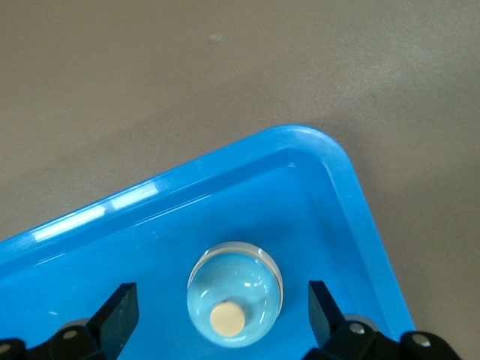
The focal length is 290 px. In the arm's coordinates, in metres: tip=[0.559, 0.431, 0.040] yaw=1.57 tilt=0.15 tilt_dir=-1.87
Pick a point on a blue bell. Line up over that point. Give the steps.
Blue bell: pixel (233, 294)
Going straight down, the gripper lands at: (223, 284)
Offset right in the image ~ 0.006 m
Offset up in the image ~ -0.005 m
Image right, in the arm's axes = (cos(yaw), sin(yaw)) = (cos(1.57), sin(1.57)) = (0.001, 1.000)
Image up, in the arm's axes = (-sin(yaw), cos(yaw)) = (-1.000, 0.001)
Move = offset right * image right + offset up * image up = 0.006 * (0.001, 1.000) + (-0.005) * (-1.000, 0.001) = (0.005, 0.006) m
New position = tip + move = (0.559, 0.431) + (0.005, 0.006) = (0.564, 0.437) m
Length of the move = sqrt(0.005**2 + 0.006**2) = 0.008 m
Lined up already (within 0.02 m)? 0.008 < 0.02, so yes
